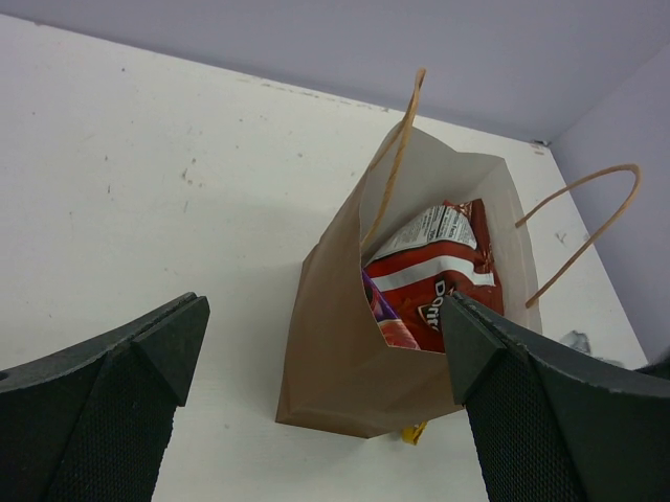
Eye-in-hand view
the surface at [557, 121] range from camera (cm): 93.2
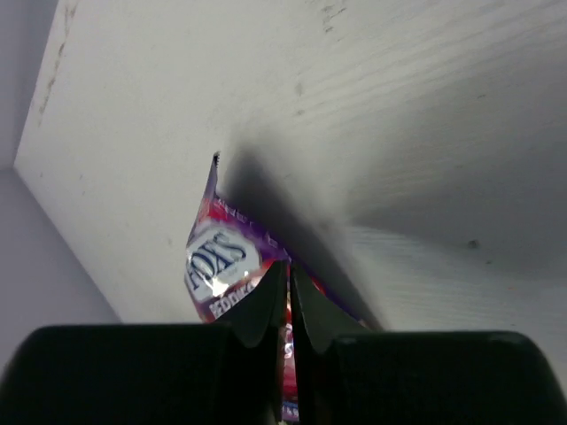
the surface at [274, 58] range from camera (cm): 13.6
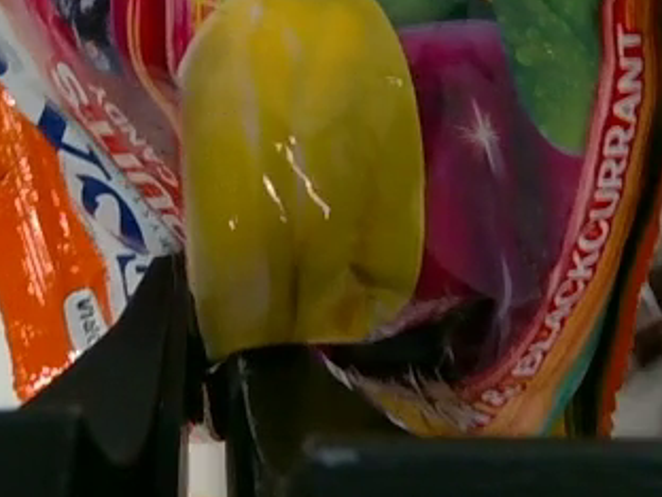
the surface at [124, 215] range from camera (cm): 14.1
